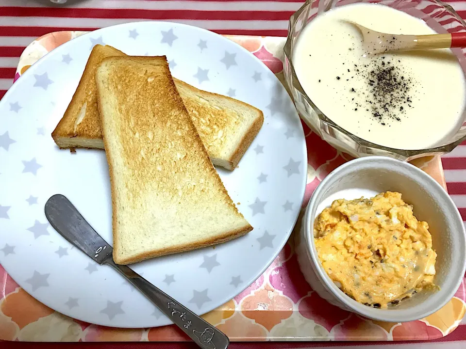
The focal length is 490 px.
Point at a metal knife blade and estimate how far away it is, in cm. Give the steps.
Position in the image: (76, 229)
Endpoints: (47, 200), (107, 259)
Size in the image = √((107 − 47)² + (259 − 200)²) = 84 px
True size ≈ 5.1 cm
Depth = focal length × true size / size in the image = 490 × 5.1 / 84 = 29.8 cm
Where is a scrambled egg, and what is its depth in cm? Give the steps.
Position in the image: (375, 248)
Endpoints: (319, 215), (436, 286)
Size in the image = √((436 − 319)² + (286 − 215)²) = 137 px
True size ≈ 7.6 cm
Depth = focal length × true size / size in the image = 490 × 7.6 / 137 = 27.2 cm
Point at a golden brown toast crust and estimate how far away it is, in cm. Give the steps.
Position in the image: (190, 99)
Endpoints: (69, 104), (260, 128)
Size in the image = √((260 − 69)² + (128 − 104)²) = 193 px
True size ≈ 12.7 cm
Depth = focal length × true size / size in the image = 490 × 12.7 / 193 = 32.2 cm
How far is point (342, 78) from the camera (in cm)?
32.7
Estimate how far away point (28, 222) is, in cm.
30.0
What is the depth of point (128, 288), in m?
0.29
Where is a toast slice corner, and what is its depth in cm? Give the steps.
Position in the image: (158, 165)
Endpoints: (122, 57), (186, 249)
Size in the image = √((186 − 122)² + (249 − 57)²) = 202 px
True size ≈ 12.8 cm
Depth = focal length × true size / size in the image = 490 × 12.8 / 202 = 31.0 cm
